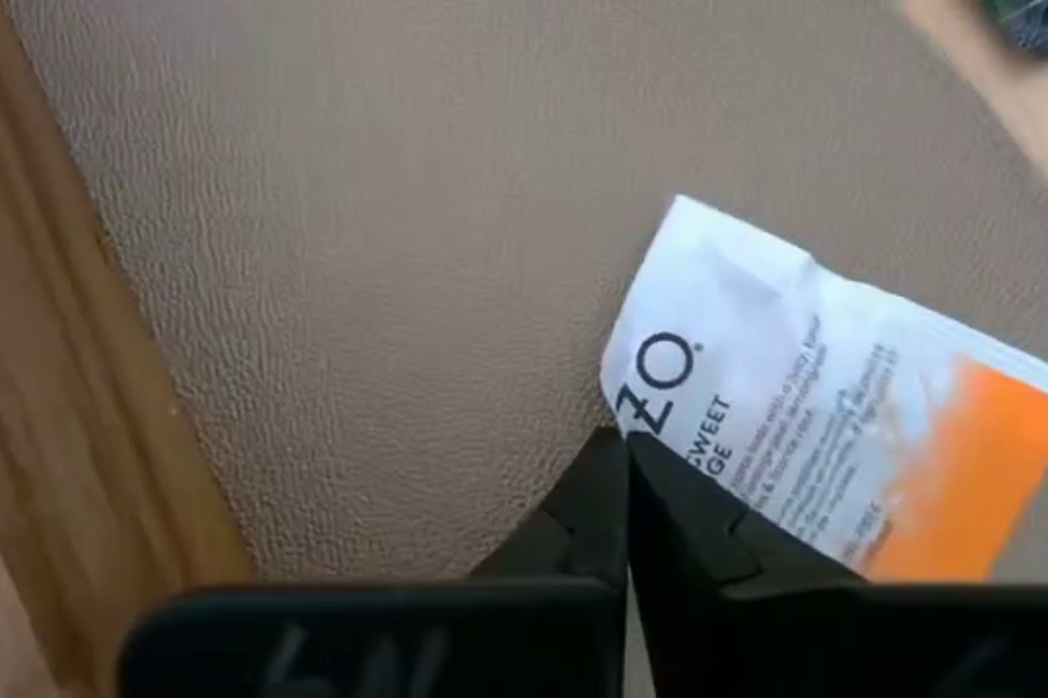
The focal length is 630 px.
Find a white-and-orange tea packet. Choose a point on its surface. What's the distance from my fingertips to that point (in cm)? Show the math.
Where the fingertips would meet: at (626, 464), depth ~ 11.0 cm
White-and-orange tea packet: at (876, 423), depth ~ 11.0 cm
Forward = object depth - fingertip depth = 11.0 - 11.0 = 0.0 cm
Right of the fingertips ~ 4.4 cm
Down from the fingertips ~ -0.7 cm
Straight-line distance = sqrt(forward**2 + right**2 + down**2) = sqrt(0.0**2 + 4.4**2 + (-0.7)**2) = 4.5 cm
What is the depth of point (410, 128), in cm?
12.5
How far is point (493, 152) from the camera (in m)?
0.126
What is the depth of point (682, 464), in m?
0.089
